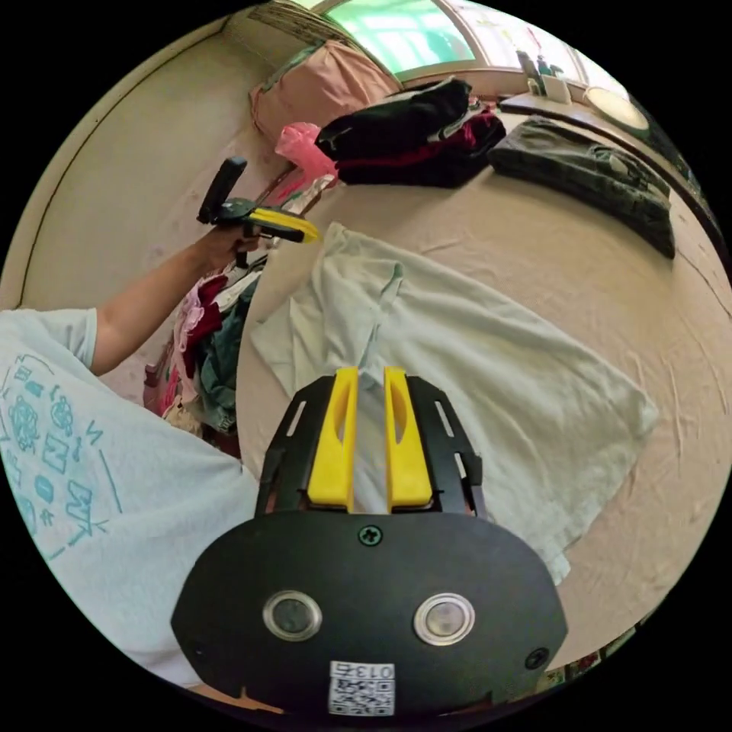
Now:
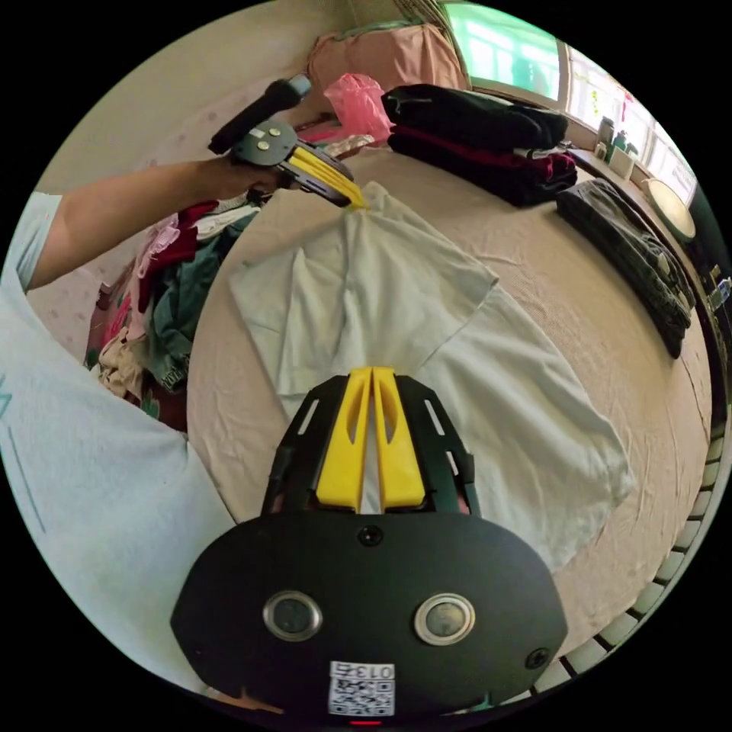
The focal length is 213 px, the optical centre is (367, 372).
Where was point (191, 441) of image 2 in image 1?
[244, 463]
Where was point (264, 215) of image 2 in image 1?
[264, 278]
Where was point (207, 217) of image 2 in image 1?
[223, 292]
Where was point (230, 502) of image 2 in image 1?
hidden
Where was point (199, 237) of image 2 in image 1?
[221, 309]
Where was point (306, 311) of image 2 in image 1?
[304, 344]
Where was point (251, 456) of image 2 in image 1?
hidden
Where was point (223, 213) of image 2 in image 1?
[233, 284]
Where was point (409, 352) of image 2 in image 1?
[375, 350]
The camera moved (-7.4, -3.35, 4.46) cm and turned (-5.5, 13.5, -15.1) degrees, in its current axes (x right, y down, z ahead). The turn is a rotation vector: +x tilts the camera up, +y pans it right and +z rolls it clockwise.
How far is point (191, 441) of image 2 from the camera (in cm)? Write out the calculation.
In image 1: (244, 463)
Lens distortion: too large to triangulate
Depth by eye ≈ 23.2 cm
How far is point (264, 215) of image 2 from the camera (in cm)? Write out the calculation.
In image 1: (264, 278)
Lens distortion: too large to triangulate
Depth by eye ≈ 33.5 cm
